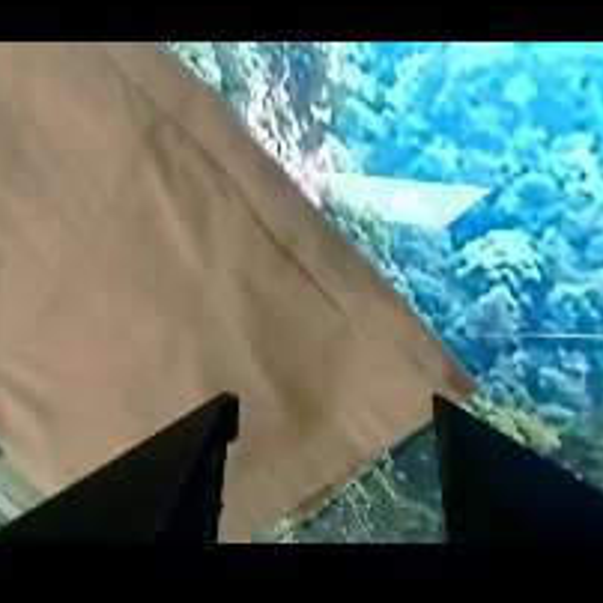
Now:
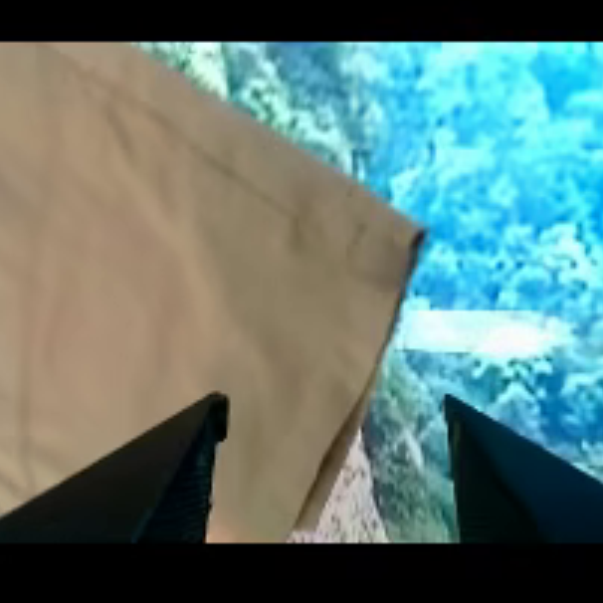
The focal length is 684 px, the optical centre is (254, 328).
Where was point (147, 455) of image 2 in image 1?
on the gripper
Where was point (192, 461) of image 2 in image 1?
on the gripper
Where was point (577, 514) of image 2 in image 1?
on the gripper
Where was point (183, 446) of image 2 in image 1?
on the gripper
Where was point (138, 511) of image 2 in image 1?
on the gripper
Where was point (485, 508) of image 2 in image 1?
on the gripper
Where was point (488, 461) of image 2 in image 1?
on the gripper
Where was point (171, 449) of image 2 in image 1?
on the gripper
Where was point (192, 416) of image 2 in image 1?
on the gripper
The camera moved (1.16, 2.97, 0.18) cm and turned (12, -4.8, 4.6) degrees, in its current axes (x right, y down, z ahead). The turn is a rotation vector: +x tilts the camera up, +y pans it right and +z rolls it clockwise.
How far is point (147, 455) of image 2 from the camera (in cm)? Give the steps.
In image 1: it moves with the camera, so can't triangulate
Estimated depth ≈ 13.0 cm
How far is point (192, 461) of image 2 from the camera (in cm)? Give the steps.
In image 1: it moves with the camera, so can't triangulate
Estimated depth ≈ 14.0 cm
